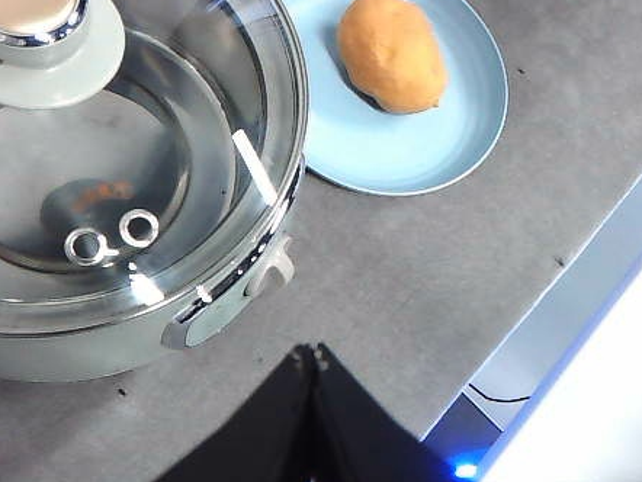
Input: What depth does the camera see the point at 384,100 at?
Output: 46.9 centimeters
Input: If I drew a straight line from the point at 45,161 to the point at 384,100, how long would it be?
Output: 22.9 centimeters
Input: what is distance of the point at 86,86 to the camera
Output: 27.2 centimeters
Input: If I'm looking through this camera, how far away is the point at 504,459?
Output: 43.3 centimeters
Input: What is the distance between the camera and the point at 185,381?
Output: 40.6 centimeters
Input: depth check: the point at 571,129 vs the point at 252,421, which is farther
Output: the point at 571,129
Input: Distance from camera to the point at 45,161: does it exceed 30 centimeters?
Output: yes
